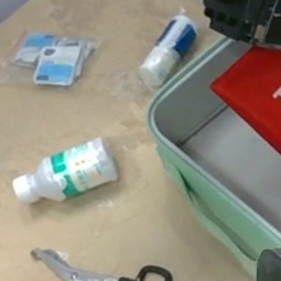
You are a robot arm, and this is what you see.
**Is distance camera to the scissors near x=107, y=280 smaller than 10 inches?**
no

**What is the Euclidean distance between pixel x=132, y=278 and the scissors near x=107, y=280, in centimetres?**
approximately 2.2 centimetres

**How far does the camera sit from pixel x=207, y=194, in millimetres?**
approximately 511 millimetres

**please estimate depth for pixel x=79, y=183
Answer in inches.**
approximately 23.4 inches

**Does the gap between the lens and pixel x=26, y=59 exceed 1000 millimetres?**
no

